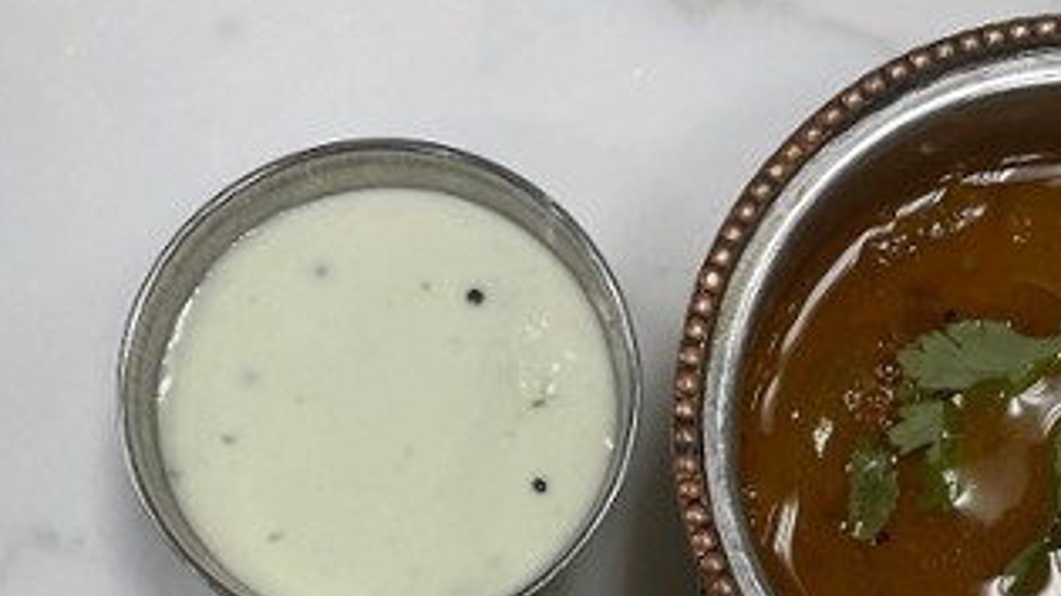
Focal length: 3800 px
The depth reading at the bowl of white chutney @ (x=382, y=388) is 0.539 metres.
